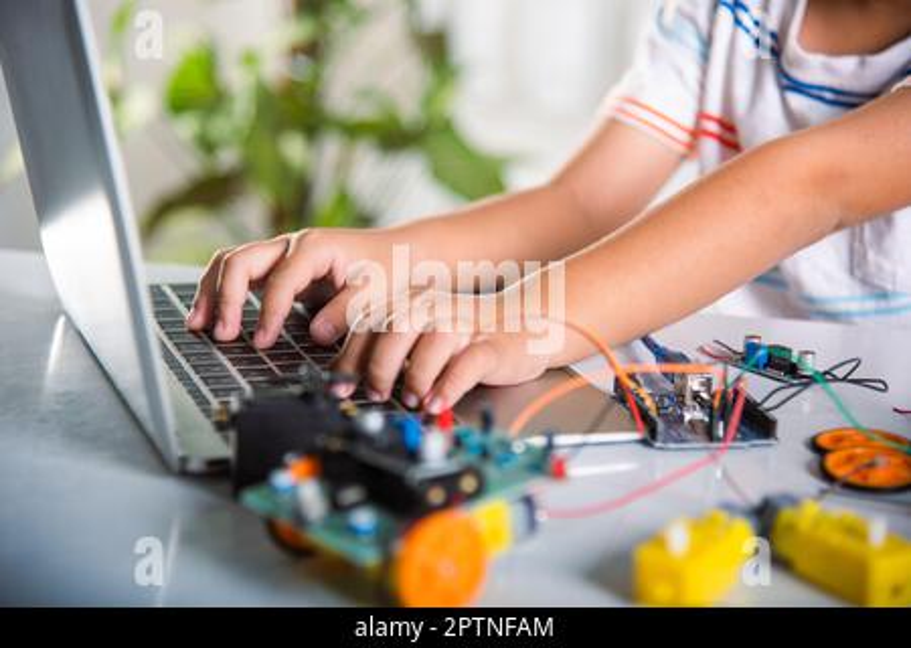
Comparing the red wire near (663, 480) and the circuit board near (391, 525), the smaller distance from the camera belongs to the circuit board.
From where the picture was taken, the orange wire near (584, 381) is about 91 cm away.
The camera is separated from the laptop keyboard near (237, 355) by 95 cm.
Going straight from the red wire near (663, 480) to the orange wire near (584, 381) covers 13 cm.
